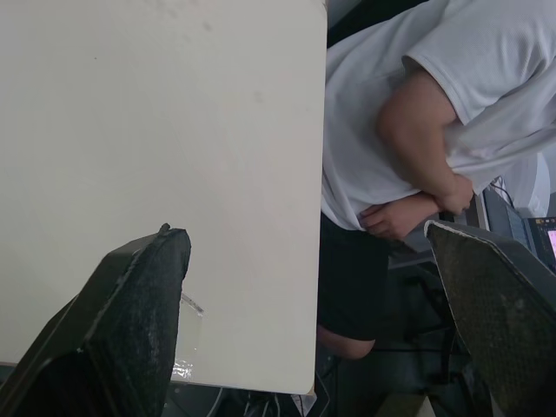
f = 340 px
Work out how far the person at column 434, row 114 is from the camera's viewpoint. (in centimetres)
Approximately 54.1 cm.
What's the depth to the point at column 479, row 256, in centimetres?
Approximately 7.6 cm.
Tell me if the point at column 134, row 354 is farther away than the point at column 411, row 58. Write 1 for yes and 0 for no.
0
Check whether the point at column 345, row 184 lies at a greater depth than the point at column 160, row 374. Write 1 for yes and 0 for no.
1
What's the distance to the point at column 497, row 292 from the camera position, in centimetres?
Its depth is about 7.1 cm.
